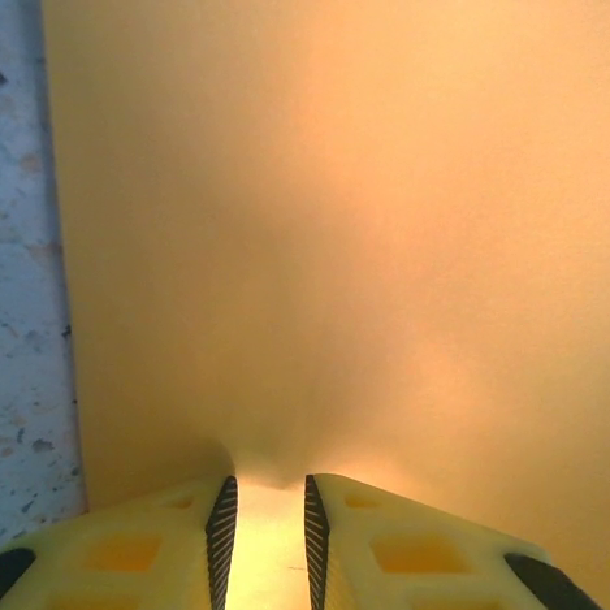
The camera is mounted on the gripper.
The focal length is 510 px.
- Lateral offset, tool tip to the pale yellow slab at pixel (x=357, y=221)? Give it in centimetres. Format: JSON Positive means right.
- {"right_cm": 1.4}
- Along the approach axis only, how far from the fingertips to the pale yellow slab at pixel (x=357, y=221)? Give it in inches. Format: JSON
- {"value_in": 0.4}
